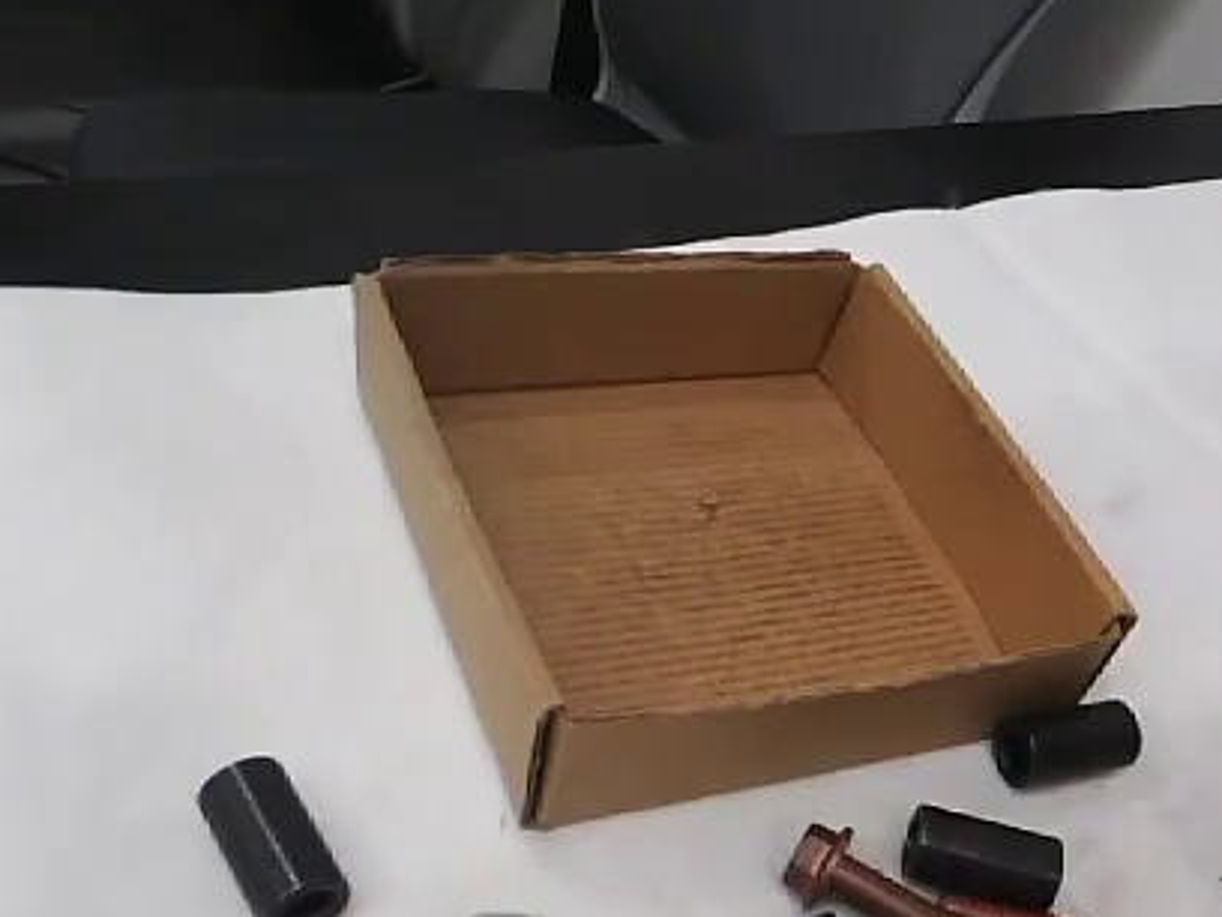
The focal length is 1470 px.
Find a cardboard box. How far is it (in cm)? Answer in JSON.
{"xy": [732, 750], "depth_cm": 32.7}
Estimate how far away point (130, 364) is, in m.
0.386
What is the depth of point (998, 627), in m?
0.400
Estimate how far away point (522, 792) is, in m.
0.314
